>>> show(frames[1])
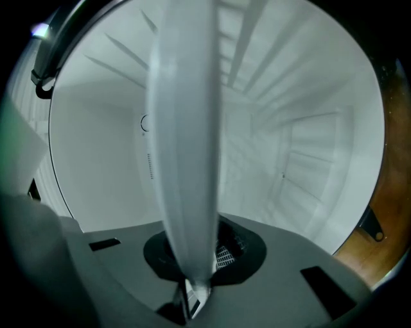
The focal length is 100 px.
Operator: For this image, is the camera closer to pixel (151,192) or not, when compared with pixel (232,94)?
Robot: Nope.
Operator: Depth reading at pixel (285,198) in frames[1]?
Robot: 17.5 cm from the camera.
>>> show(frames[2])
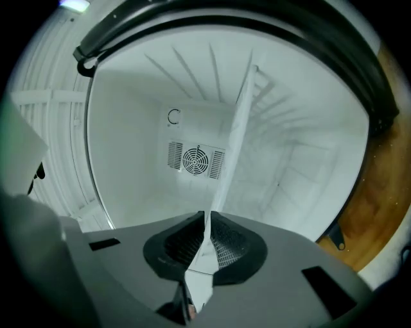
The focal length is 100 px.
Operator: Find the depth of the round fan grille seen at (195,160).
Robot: I'd estimate 29.2 cm.
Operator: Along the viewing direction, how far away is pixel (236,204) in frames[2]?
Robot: Roughly 30.6 cm.
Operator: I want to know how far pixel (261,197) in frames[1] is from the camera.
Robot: Roughly 23.5 cm.
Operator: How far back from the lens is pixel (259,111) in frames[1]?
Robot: About 18.3 cm.
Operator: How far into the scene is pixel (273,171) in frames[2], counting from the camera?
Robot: About 24.7 cm from the camera.
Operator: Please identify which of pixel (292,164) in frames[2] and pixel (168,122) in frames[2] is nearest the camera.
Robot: Pixel (292,164) in frames[2], it seems.
